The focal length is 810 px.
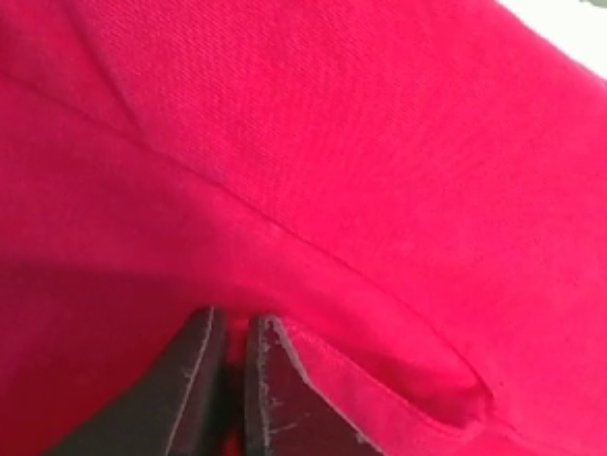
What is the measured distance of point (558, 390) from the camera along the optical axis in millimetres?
227

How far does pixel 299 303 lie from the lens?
173 mm

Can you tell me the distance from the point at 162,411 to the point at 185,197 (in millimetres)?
62

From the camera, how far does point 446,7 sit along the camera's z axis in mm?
165

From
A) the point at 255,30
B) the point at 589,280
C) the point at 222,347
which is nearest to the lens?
the point at 222,347

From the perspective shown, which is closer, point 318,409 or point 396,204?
point 318,409

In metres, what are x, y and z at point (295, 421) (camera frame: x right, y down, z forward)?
(-0.001, 0.022, 0.093)

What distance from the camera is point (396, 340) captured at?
18.9 centimetres

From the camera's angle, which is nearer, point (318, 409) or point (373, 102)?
point (318, 409)

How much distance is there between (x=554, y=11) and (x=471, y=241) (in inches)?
2.46

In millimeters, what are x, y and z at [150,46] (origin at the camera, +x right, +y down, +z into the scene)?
(-26, -30, 134)

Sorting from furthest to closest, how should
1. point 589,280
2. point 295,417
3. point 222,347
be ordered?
point 589,280, point 222,347, point 295,417

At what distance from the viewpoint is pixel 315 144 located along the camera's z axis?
0.159 meters

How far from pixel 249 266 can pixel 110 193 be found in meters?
0.033

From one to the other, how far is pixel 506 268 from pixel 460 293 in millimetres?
14

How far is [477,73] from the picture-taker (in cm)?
17.4

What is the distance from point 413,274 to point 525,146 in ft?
0.131

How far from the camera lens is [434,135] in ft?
0.567

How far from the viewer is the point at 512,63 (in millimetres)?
179

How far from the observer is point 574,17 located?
0.204m

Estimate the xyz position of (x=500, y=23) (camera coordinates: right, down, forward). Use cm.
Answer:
(4.3, -4.4, 17.4)

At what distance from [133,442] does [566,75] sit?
0.143 meters

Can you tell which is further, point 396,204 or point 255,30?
point 396,204
